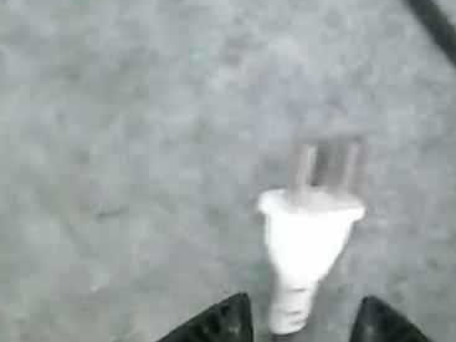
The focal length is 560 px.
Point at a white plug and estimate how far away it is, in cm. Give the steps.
Pixel: (311, 218)
Endpoints: (265, 239), (348, 234)
Span in the image = √((348 - 265)² + (239 - 234)²) = 83 px
Real span ≈ 2.2 cm
Distance = focal length × real span / span in the image = 560 × 2.2 / 83 = 14.8 cm
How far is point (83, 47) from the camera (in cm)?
12.4
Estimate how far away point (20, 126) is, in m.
0.129
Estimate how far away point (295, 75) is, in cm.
13.3
